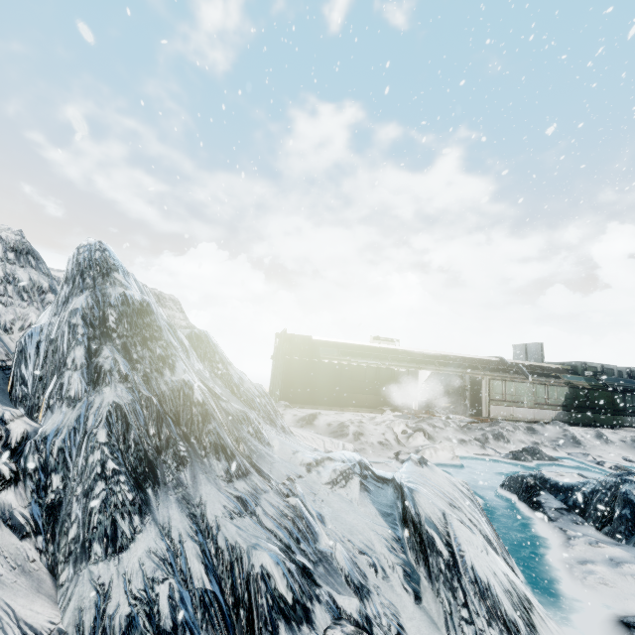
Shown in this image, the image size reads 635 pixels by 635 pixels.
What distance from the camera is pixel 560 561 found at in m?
5.86

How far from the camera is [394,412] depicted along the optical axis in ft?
63.2

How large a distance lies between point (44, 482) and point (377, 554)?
440 cm

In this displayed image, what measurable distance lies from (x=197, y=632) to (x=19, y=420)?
3425mm

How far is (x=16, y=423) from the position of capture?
161 inches

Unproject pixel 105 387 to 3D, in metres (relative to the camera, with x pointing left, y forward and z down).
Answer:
(3.08, 4.62, 1.02)

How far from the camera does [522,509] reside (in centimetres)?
838

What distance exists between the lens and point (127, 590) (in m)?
3.05

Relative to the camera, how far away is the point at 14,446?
3896 millimetres

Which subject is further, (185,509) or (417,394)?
(417,394)

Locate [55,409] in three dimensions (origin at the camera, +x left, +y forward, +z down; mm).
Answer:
(3726, 4508, 1303)

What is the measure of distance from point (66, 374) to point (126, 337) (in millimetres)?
970

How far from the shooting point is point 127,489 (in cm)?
371

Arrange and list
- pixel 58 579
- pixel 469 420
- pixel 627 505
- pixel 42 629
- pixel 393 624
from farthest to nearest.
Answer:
pixel 469 420 → pixel 627 505 → pixel 393 624 → pixel 58 579 → pixel 42 629

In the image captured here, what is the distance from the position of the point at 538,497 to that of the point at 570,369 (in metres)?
24.7

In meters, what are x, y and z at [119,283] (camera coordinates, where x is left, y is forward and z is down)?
(3.89, 6.25, -0.67)

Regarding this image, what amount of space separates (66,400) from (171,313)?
27.7 ft

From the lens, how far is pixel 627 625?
4.17 m

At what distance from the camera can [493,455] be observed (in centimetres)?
1445

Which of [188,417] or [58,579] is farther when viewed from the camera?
[188,417]

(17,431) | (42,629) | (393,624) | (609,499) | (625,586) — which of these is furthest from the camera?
(609,499)

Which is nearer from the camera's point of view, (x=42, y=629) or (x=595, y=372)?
(x=42, y=629)

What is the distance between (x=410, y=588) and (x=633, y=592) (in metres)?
3.92
